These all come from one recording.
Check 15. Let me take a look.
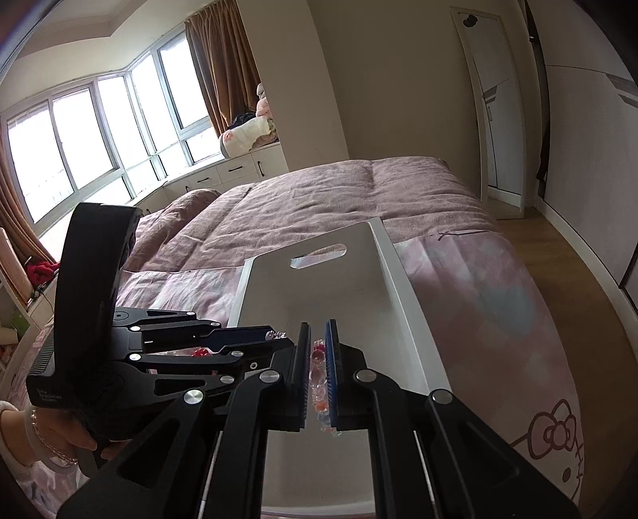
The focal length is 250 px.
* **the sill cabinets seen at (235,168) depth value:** 1798 millimeters.
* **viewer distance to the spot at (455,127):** 1124 millimeters.
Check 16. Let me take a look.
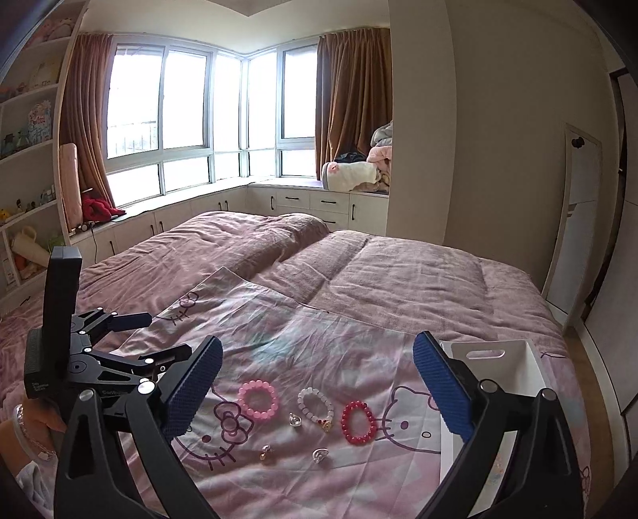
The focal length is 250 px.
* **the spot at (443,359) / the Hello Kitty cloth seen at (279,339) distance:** 426 millimeters.
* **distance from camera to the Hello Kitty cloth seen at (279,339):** 483 millimeters.
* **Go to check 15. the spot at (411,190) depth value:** 546 millimeters.
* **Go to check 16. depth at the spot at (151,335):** 427 millimeters.
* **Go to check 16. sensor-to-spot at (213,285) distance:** 606 millimeters.
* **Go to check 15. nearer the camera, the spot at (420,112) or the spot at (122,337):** The spot at (122,337).
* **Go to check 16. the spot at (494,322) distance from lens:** 496 millimeters.
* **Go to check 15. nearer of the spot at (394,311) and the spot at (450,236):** The spot at (394,311).
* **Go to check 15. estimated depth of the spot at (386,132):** 1241 millimeters.
